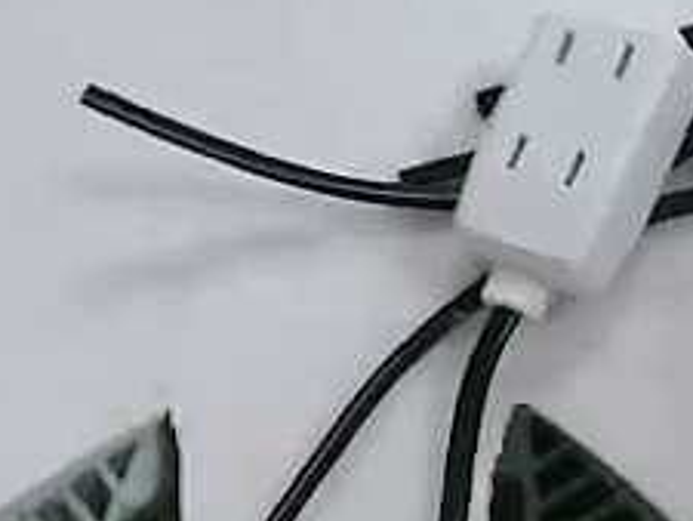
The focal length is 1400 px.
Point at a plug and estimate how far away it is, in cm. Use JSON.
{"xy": [574, 158], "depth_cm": 22.6}
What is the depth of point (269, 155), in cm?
25.8
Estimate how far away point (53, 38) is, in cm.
27.9
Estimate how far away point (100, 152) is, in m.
0.268
